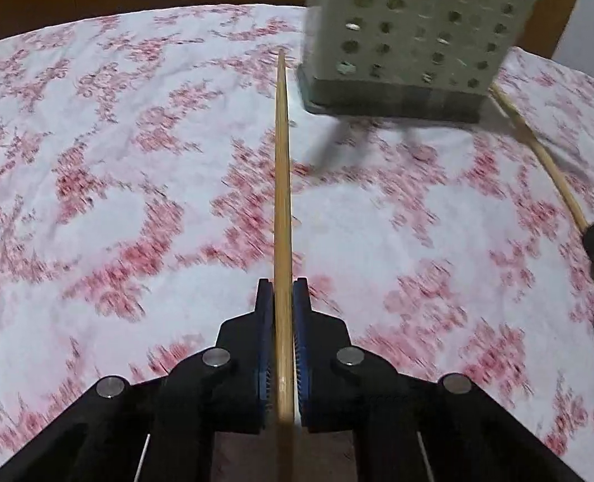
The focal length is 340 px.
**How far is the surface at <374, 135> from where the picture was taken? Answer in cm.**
That's 19.2 centimetres.

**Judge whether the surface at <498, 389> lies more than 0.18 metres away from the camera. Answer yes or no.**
no

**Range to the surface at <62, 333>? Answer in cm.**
11.3 centimetres from the camera.

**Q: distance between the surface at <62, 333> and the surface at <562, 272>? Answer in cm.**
They're about 25.2 centimetres apart.

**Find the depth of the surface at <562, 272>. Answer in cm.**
15.6 centimetres.

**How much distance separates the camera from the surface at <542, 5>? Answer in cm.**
Close to 106.7 centimetres.

